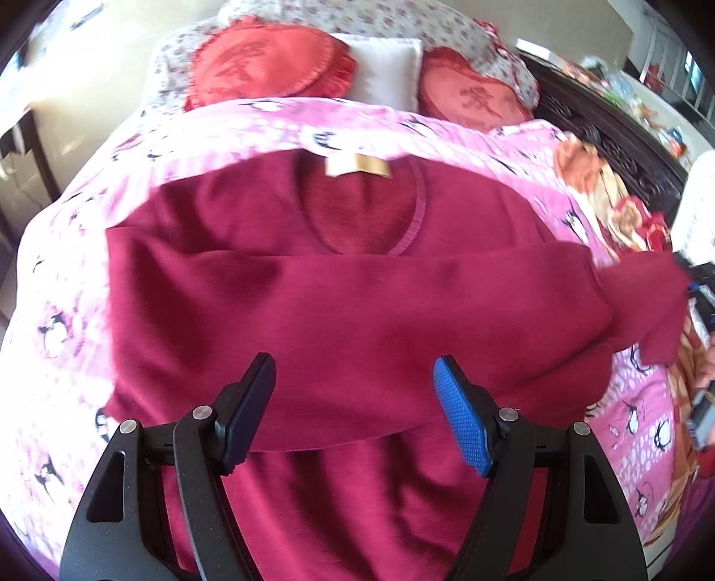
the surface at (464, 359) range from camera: 6 in.
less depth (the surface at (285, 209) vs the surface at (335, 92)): The surface at (285, 209).
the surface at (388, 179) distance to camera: 8 in.
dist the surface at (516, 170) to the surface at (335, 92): 17 in.
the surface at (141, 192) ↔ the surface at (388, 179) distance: 9 in.
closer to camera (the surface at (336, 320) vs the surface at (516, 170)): The surface at (336, 320).
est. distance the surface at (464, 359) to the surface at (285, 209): 6 in.
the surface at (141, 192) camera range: 7 in.
